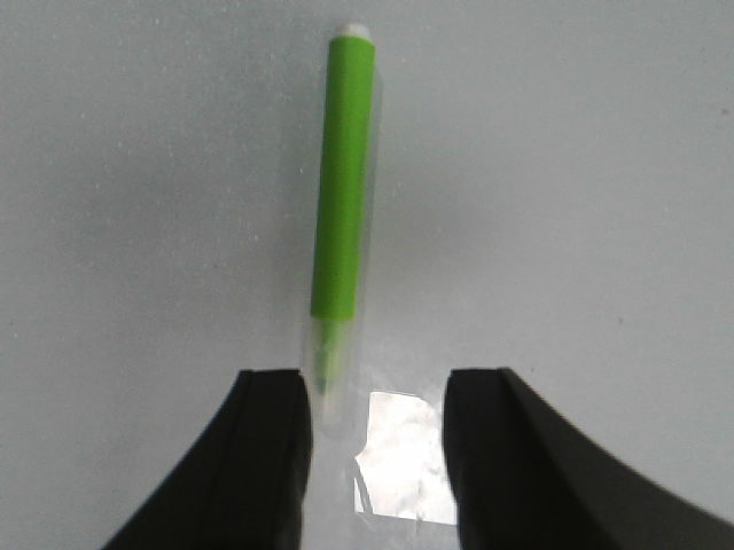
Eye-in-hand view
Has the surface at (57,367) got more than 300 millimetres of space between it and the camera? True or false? false
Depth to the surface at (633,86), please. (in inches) about 8.0 inches
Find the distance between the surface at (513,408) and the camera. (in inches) about 3.9 inches
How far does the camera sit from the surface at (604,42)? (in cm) about 20.3 centimetres
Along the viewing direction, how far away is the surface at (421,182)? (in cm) about 20.3 centimetres
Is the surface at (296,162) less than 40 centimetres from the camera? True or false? true
